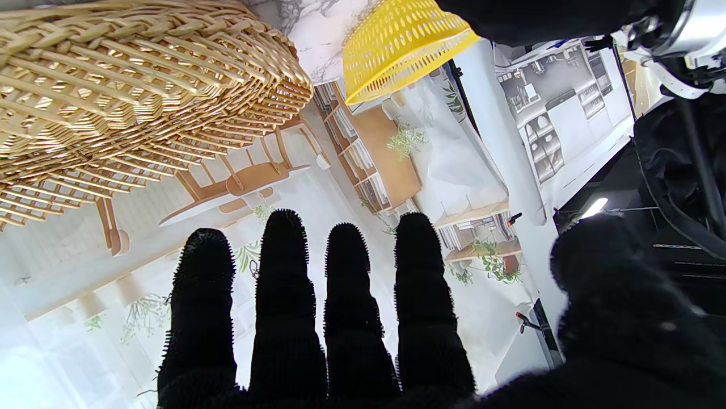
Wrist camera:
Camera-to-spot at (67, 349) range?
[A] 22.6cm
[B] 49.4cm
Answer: B
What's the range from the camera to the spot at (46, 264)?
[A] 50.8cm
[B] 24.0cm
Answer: A
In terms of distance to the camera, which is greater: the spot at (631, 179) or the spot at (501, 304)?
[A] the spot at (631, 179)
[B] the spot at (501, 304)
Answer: A
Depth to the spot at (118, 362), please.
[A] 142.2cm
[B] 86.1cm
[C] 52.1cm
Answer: C
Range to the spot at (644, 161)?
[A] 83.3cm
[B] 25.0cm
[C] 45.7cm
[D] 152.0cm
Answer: A
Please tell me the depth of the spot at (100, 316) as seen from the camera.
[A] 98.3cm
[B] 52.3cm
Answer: B
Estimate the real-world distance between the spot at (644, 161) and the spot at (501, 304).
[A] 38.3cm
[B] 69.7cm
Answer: B
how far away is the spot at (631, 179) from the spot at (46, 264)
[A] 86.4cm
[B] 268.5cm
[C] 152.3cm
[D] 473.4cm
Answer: D
